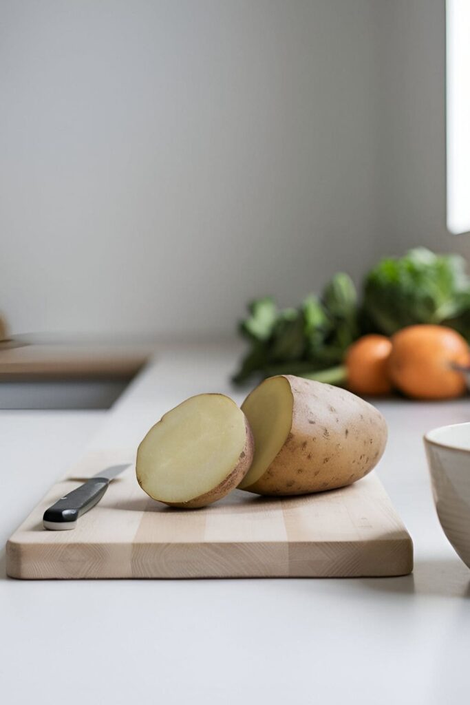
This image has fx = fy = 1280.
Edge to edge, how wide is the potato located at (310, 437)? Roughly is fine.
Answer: 7 cm
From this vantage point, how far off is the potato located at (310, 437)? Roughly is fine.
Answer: 76 cm
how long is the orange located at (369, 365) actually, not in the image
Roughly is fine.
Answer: 7 cm
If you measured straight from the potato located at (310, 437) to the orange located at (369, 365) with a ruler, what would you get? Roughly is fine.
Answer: 63 cm
